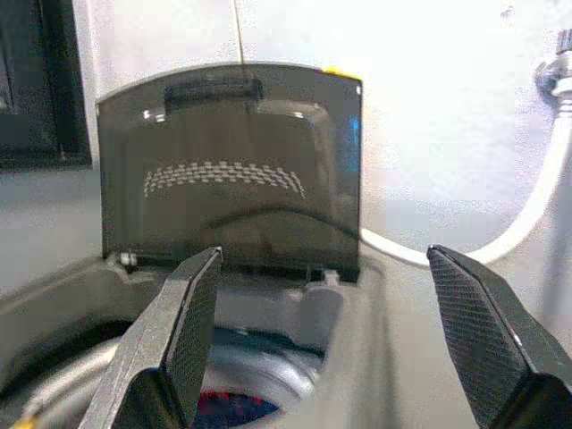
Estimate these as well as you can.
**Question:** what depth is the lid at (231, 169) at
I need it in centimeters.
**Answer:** The lid at (231, 169) is at a depth of 50.4 cm.

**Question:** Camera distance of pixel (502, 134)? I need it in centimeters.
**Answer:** Seen from the camera, pixel (502, 134) lies at a depth of 49.6 cm.

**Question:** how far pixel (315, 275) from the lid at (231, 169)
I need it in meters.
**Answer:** Straight-line distance, pixel (315, 275) to the lid at (231, 169): 0.185 m.

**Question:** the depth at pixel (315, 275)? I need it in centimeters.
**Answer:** From where the picture was taken, pixel (315, 275) is about 46.2 cm away.

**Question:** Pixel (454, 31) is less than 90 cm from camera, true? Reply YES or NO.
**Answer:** YES

